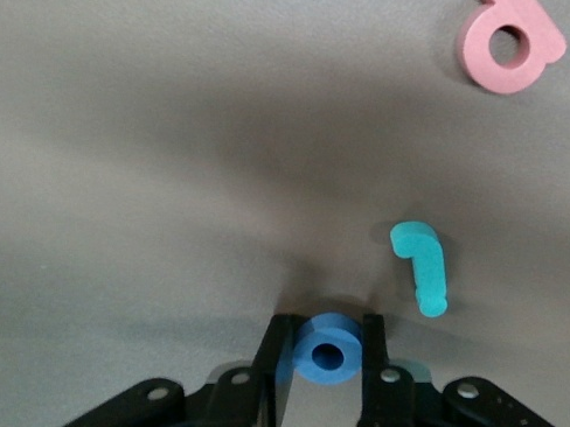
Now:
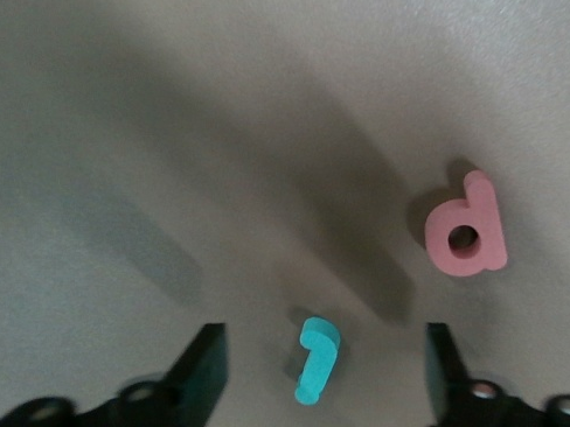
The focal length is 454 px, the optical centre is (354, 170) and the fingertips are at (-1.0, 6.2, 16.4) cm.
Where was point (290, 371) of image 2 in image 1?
[403, 293]
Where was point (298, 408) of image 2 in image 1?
[433, 324]
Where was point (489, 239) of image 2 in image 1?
[535, 27]
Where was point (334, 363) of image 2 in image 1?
[443, 257]
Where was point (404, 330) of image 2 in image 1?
[495, 186]
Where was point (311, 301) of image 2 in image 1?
[386, 210]
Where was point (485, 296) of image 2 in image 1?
[560, 100]
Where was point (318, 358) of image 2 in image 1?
[424, 261]
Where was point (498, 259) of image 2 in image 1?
[555, 45]
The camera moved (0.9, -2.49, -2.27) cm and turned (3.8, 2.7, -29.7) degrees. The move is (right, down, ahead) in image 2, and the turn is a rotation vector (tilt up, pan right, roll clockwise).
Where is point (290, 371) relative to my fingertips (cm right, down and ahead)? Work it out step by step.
In image 1: (403, 293)
Lens distortion: small
Corrected for the turn = (403, 293) rotated by (-3.8, -2.7, 29.7) degrees = (307, 327)
Parallax in y = 327 - 371 = -44 px
Pixels from centre = 327 - 170 = 157 px
Depth = (focal length * move down - pixels from centre * move ahead) / parallax = (454 * (-2.49) - 157 * (-2.27)) / (-44) = (-1130.46 - (-356.39)) / (-44) = -774.07 / (-44) = 17.6 cm
Right of the camera = (x - centre x) * depth / focal length = (290 - 354) * 17.6 / 454 = -2.5 cm
Down from the camera = (y - centre y) * depth / focal length = (371 - 170) * 17.6 / 454 = 7.8 cm
Offset = (right, down, depth) - fingertips = (-2.5, 7.8, 17.6) - (-1.0, 6.2, 16.4) = (-1.5, 1.6, 1.2) cm
Between the fingers? maybe
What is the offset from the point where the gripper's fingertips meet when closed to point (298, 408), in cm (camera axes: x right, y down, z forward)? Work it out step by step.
In image 1: (433, 324)
Lens distortion: small
Corrected for the turn = (433, 324) rotated by (-3.8, -2.7, 29.7) degrees = (318, 371)
Parallax in y = 371 - 408 = -37 px
Pixels from centre = 371 - 170 = 201 px
Depth = (focal length * move down - pixels from centre * move ahead) / parallax = (454 * (-2.49) - 201 * (-2.27)) / (-37) = (-1130.46 - (-456.27)) / (-37) = -674.19 / (-37) = 18.2 cm
Right of the camera = (x - centre x) * depth / focal length = (298 - 354) * 18.2 / 454 = -2.2 cm
Down from the camera = (y - centre y) * depth / focal length = (408 - 170) * 18.2 / 454 = 9.5 cm
Offset = (right, down, depth) - fingertips = (-2.2, 9.5, 18.2) - (-1.0, 6.2, 16.4) = (-1.2, 3.3, 1.8) cm
Between the fingers? no
